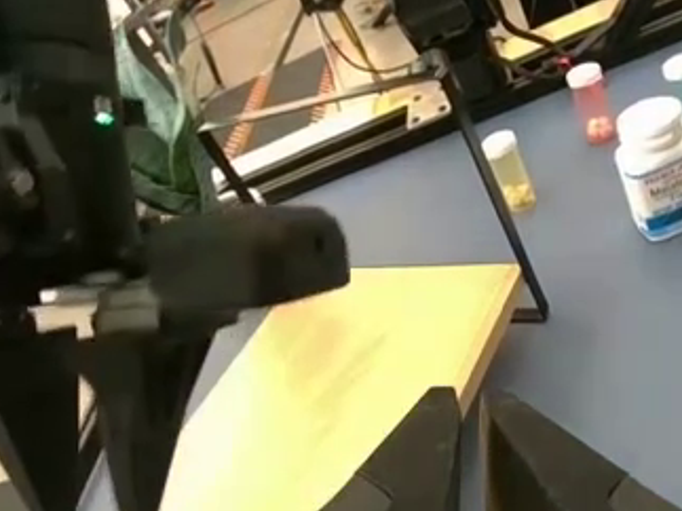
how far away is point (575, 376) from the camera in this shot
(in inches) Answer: 15.3
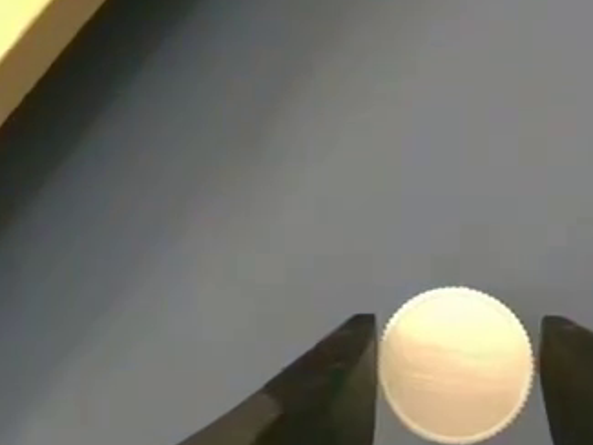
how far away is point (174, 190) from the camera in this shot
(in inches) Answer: 7.3
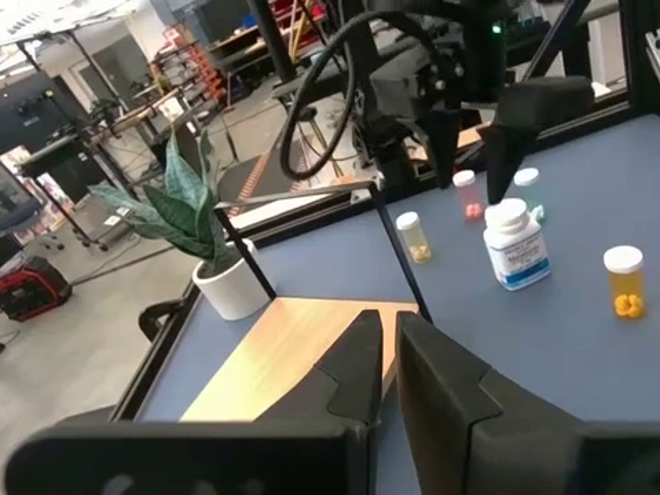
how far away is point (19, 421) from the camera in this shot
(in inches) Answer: 99.7
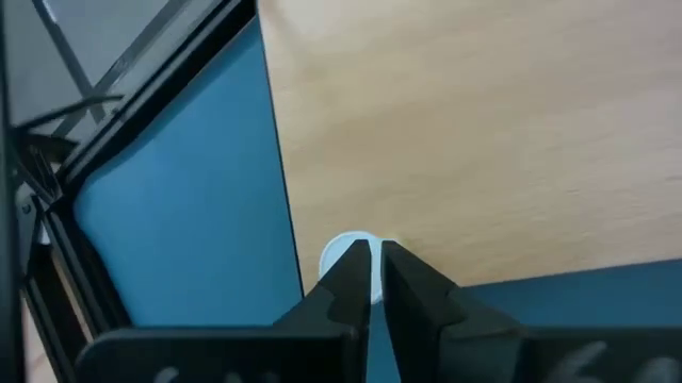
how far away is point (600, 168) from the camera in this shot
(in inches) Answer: 6.1
